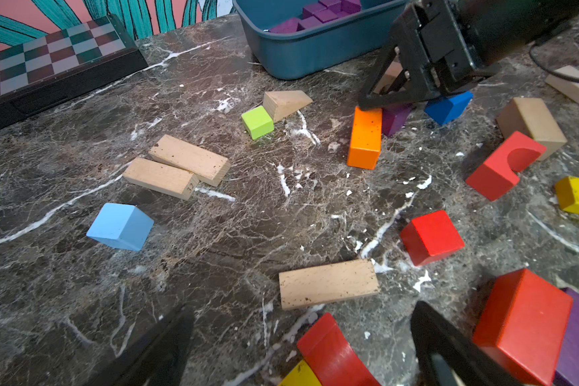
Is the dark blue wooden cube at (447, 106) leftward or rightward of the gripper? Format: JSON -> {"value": "right"}
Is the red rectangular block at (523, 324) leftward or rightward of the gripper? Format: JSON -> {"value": "right"}
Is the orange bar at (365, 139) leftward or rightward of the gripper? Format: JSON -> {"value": "right"}
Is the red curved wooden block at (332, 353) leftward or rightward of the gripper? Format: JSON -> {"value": "right"}
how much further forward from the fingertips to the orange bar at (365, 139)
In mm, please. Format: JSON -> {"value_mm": 159}
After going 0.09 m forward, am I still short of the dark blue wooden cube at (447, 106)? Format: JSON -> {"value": true}
